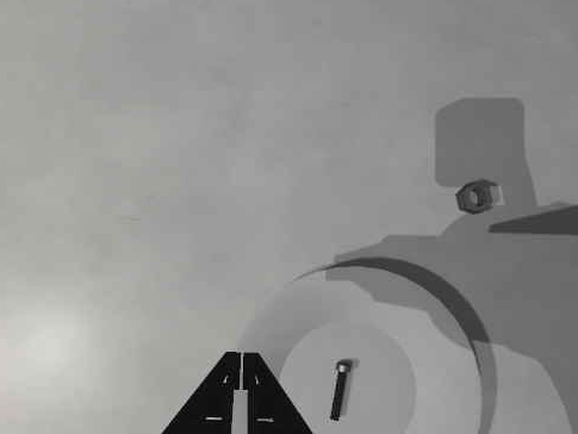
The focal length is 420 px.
**Check: the bolt located at [339, 389] nearer than 67 cm to camera?**
yes

**Is the gap between the camera and the nut located at [480, 193] smaller than 20 cm?**
no

**Say whether the plate located at [387, 384] is located less than 50 cm from the camera that shot this.**
yes

**Could you estimate how far point [142, 171] is from the camera? Round it. Reply in plain English.**
From where the picture was taken, point [142, 171] is about 27 cm away.

